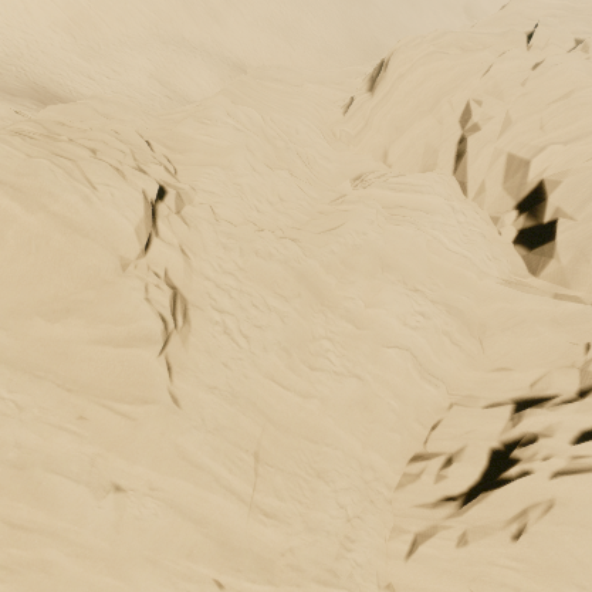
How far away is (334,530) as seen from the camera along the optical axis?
42.3ft

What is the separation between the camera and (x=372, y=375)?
49.3 ft

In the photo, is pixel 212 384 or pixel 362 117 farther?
pixel 362 117

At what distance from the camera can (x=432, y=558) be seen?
13.0 meters

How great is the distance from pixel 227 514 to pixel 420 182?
14.9 meters

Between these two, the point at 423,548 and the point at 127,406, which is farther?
the point at 423,548

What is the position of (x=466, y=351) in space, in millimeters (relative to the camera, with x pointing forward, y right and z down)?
(17452, 6214, 2139)

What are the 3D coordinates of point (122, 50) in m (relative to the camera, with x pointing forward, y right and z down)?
(33.46, -12.66, -17.58)

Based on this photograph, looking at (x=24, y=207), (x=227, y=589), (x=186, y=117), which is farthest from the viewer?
(x=186, y=117)

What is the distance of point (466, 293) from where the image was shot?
17.6 metres

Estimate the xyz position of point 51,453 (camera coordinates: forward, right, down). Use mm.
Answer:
(10048, -5866, 3784)

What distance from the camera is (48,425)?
10561 millimetres

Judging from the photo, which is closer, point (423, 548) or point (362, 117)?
point (423, 548)

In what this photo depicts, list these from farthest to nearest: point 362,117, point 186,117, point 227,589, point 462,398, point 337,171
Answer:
point 362,117
point 337,171
point 186,117
point 462,398
point 227,589

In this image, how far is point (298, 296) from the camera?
14811mm

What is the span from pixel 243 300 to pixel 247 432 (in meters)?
3.95

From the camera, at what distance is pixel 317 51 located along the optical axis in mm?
48343

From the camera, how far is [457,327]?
17309mm

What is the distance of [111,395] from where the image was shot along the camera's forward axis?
35.9 ft

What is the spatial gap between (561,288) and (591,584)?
34.0ft

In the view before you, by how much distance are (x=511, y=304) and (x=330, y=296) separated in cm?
671

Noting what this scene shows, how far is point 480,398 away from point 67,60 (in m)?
32.5

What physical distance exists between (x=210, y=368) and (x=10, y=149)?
7.16 m
